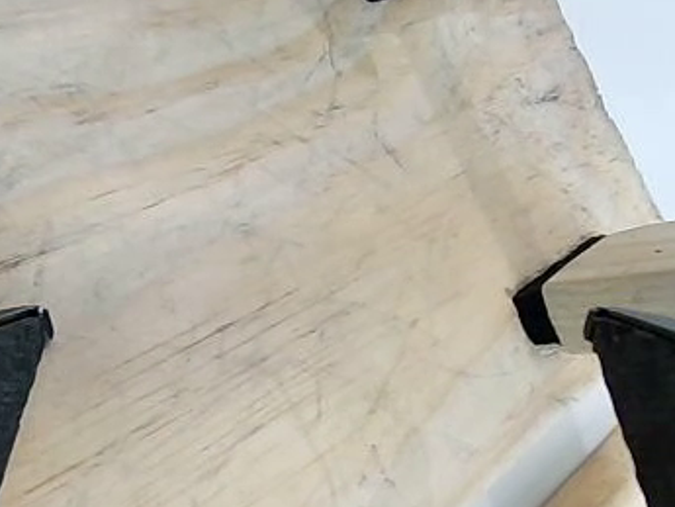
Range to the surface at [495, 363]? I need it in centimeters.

13.7

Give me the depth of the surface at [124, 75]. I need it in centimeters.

11.5

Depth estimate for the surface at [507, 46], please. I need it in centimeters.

16.3

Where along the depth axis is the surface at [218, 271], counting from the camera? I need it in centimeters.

11.4

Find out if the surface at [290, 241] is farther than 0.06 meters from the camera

Yes

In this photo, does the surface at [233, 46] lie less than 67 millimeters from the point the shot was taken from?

No

